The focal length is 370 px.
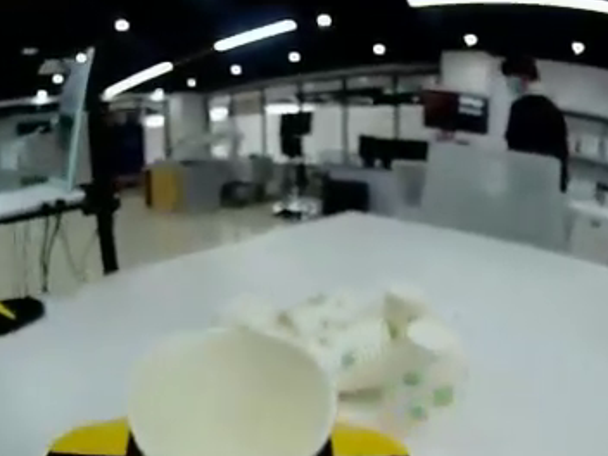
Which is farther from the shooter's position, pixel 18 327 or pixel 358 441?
pixel 18 327

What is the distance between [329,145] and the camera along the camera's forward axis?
534.9 cm

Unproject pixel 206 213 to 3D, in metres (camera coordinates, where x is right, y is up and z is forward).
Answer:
(-1.347, 0.213, 4.963)

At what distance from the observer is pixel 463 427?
0.256 meters

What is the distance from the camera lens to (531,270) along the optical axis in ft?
2.275

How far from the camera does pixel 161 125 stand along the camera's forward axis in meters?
5.051

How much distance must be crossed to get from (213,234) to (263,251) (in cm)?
338.2

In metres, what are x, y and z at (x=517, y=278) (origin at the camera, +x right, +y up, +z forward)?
(0.431, -0.087, 0.635)

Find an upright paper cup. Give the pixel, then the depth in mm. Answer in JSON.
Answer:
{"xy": [230, 430], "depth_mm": 80}

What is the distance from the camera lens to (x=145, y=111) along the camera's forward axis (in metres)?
4.970

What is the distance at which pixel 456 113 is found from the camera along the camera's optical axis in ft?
8.904

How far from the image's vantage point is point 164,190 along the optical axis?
4.850 meters

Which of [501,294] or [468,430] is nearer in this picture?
[468,430]

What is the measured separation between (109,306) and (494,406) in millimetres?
491

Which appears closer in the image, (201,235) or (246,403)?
(246,403)

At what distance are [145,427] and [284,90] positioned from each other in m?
5.696

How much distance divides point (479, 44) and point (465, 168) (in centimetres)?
441.6

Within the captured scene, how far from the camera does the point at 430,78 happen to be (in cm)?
490.3
